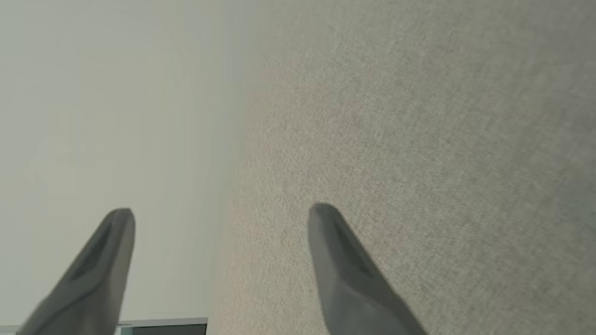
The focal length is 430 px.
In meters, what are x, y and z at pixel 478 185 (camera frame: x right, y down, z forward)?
(0.055, 0.006, 0.146)

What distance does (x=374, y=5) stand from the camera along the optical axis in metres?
0.199

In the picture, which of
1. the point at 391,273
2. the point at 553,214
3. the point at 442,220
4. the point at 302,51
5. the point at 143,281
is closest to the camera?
the point at 553,214

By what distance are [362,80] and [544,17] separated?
0.085 meters

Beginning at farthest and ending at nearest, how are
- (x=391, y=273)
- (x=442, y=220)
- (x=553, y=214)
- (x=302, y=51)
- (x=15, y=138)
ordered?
(x=15, y=138) > (x=302, y=51) > (x=391, y=273) > (x=442, y=220) > (x=553, y=214)

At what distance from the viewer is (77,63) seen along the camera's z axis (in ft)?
2.139

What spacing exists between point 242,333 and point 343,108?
0.788 feet

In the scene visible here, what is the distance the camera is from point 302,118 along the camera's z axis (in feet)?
0.869

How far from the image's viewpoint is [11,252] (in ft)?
2.539

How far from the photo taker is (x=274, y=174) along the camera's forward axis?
1.018 feet

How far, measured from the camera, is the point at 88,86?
0.674m

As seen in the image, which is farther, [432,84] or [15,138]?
[15,138]

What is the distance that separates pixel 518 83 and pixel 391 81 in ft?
0.188

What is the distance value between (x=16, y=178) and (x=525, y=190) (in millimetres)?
808

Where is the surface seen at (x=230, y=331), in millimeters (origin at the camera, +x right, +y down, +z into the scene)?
(-65, 158, 408)

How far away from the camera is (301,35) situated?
0.904 ft

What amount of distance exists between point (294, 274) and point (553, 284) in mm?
164

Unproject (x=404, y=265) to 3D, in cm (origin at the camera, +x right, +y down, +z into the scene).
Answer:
(4.0, 3.8, 17.6)

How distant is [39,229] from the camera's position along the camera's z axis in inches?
30.35

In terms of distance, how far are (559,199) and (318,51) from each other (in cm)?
15.6

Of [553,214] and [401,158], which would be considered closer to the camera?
[553,214]

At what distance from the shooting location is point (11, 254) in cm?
77.6

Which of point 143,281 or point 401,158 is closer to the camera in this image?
point 401,158
